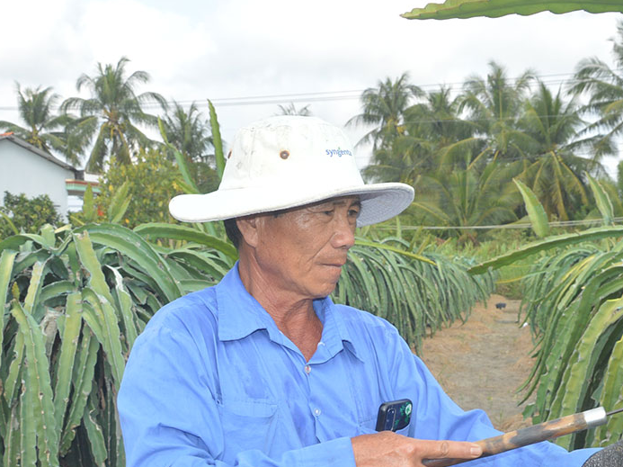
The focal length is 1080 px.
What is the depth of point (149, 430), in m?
1.32
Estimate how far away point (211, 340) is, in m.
1.48
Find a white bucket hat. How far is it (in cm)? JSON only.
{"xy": [289, 174], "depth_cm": 147.9}
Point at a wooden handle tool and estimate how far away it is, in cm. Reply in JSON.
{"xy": [437, 464], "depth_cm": 136.9}
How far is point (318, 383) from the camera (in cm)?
154.5
